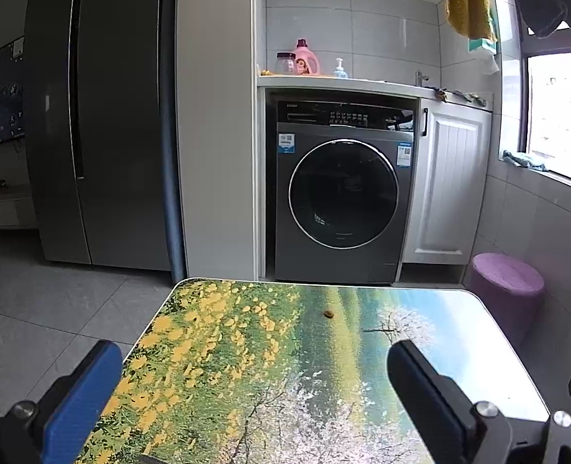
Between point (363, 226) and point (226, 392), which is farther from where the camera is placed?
point (363, 226)

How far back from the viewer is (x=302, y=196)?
4.450 ft

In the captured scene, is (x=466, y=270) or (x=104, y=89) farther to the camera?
(x=466, y=270)

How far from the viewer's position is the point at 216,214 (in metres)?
1.330

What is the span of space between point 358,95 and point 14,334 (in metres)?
1.853

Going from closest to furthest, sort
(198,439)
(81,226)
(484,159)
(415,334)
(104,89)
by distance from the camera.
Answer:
1. (198,439)
2. (415,334)
3. (104,89)
4. (484,159)
5. (81,226)

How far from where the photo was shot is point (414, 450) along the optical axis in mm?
256

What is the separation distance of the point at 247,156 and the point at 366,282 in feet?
2.657

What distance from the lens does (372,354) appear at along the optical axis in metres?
0.407

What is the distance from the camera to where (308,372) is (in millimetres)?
375

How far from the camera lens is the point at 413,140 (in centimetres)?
127.1

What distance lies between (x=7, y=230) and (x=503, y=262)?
131.59 inches

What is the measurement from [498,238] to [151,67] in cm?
171.3

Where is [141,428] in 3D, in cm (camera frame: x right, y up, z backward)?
(-15.3, -21.5, -27.0)

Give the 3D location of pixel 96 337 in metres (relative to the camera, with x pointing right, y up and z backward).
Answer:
(-0.743, -0.414, -1.037)

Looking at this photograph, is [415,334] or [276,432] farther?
[415,334]

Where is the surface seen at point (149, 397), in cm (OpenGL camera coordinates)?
(-16.0, -19.8, -31.5)

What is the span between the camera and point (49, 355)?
90.4 cm

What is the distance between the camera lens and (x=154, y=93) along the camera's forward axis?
3.879 ft

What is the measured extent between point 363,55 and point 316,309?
1.762m

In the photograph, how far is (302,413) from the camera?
31.3 cm

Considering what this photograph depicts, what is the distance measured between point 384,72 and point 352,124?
31.88 inches

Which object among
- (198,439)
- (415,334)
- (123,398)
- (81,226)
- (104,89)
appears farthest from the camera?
(81,226)
